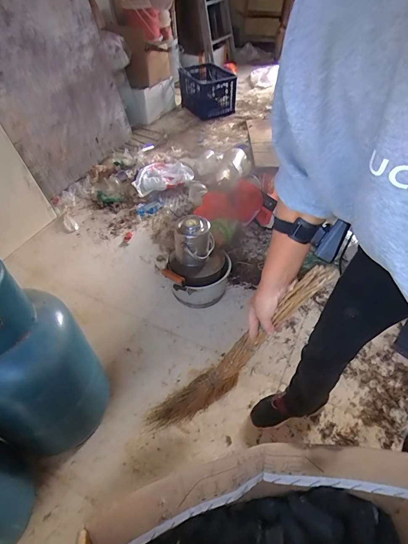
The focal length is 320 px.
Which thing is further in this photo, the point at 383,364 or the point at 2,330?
the point at 383,364

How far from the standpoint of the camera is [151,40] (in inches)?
72.95

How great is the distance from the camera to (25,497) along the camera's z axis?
2.610 feet

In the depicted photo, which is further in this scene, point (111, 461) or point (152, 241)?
point (152, 241)

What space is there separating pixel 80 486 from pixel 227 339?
643 millimetres

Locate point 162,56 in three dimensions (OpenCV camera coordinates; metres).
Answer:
(-0.245, -1.288, 1.938)

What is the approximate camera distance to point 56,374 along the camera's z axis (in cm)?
74.0

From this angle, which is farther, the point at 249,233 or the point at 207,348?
the point at 249,233

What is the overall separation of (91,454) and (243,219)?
3.582 feet

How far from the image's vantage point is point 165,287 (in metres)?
1.39

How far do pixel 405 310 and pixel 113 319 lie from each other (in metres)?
0.99

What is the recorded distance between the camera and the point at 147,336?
4.090 ft

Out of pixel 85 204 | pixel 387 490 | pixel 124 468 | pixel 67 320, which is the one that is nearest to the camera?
pixel 387 490

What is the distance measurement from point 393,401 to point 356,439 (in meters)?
0.18

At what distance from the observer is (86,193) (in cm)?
188.5

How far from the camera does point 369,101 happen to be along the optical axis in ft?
0.73

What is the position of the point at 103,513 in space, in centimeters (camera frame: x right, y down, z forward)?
(-14.5, 34.6, 46.6)

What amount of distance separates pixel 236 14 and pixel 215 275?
2.09 meters

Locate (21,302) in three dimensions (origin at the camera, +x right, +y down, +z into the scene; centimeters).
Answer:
(-38.2, 6.3, 67.8)

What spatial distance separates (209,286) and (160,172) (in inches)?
38.18

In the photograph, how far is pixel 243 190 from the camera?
4.932ft

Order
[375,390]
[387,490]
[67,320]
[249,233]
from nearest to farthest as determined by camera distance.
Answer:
[387,490] → [67,320] → [375,390] → [249,233]

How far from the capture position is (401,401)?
1029 mm
